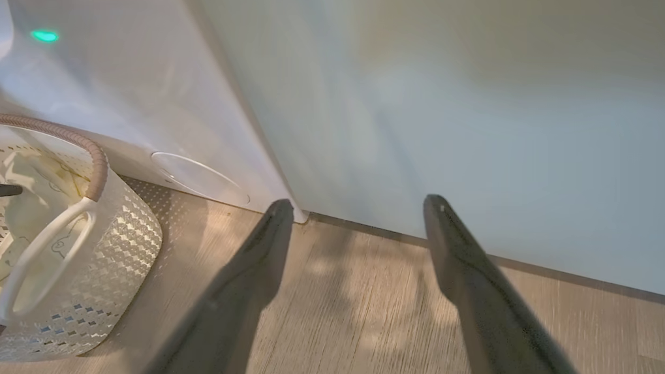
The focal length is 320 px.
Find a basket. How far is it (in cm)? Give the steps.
Pixel: (119, 238)
Edges: (52, 124), (52, 358)
Size in the image = 358 − 124 = 234 px
Real size ≈ 23.0 cm
Depth = focal length × real size ÷ size in the image = 320 × 23.0 ÷ 234 = 31.5 cm
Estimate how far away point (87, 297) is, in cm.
29.6
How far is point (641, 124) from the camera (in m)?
0.131
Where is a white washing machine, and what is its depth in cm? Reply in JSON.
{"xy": [106, 62], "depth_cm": 19.8}
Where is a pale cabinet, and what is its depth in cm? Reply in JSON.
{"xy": [530, 95], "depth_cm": 13.5}
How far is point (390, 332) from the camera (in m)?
0.337
